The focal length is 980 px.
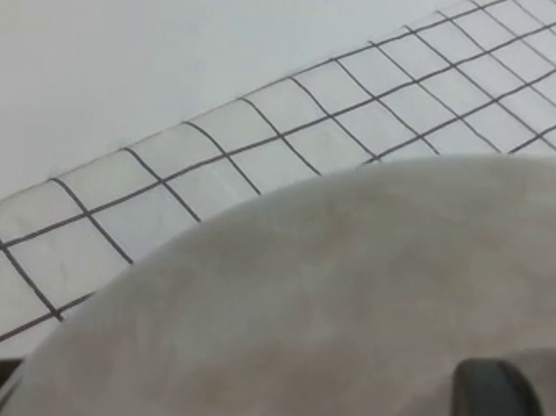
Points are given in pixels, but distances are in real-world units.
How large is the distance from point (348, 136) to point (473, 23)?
0.224m

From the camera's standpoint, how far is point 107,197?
0.491 meters

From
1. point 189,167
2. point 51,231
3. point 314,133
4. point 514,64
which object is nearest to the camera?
point 51,231

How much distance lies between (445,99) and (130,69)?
0.278 m

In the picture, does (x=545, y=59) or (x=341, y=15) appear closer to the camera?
(x=341, y=15)

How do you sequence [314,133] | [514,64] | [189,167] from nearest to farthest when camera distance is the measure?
[189,167] < [314,133] < [514,64]

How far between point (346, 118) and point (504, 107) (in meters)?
0.143

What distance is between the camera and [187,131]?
0.549 metres

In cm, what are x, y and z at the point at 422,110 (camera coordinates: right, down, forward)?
(9.7, -6.5, 65.4)

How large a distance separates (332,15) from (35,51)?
0.821 ft

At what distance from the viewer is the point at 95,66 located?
0.446 meters

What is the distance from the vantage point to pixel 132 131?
1.689 feet

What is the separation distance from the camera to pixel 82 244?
46.5 centimetres

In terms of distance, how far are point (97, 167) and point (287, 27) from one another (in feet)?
0.487

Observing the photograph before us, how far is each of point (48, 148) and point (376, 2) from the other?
10.91 inches

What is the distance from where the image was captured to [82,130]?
0.475 metres

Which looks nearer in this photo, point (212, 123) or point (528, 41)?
point (212, 123)

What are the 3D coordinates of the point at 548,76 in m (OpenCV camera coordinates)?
(0.208, -0.102, 0.752)

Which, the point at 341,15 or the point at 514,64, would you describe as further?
the point at 514,64

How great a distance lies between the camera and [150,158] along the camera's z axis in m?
0.521

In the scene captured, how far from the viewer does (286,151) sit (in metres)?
0.570

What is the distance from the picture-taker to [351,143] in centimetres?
60.0

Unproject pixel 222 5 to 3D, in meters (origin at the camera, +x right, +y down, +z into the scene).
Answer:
(-0.028, -0.103, 0.495)
